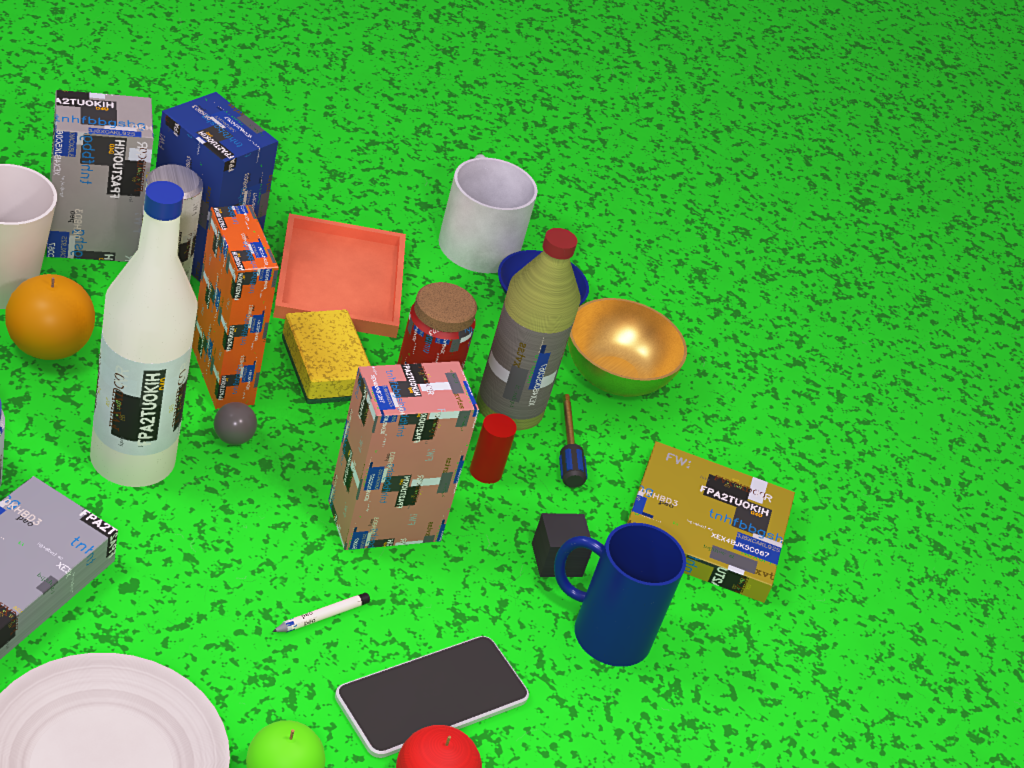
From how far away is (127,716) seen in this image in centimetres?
144.2

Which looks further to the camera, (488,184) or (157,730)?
(488,184)

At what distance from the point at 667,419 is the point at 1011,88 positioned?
95.9cm

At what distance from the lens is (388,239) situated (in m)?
1.950

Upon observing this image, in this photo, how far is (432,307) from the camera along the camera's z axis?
1.664m

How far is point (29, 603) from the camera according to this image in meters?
1.455

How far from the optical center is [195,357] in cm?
176.5

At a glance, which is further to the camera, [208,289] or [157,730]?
[208,289]

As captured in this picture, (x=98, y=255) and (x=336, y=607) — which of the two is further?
(x=98, y=255)

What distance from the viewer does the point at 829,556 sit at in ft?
5.769

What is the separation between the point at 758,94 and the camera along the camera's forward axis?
7.732 feet

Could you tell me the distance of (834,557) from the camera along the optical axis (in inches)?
69.25

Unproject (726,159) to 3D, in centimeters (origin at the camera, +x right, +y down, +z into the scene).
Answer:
(26.1, -27.3, 222.8)

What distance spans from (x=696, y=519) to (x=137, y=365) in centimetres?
54.1

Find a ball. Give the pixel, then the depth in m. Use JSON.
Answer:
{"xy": [235, 423], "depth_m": 1.663}

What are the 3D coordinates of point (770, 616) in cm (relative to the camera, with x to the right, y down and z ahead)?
(23.8, 21.4, 168.3)

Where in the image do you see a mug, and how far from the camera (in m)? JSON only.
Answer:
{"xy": [621, 600], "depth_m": 1.544}

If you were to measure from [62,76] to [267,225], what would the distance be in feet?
1.058

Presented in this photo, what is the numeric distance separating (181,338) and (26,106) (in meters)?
0.595
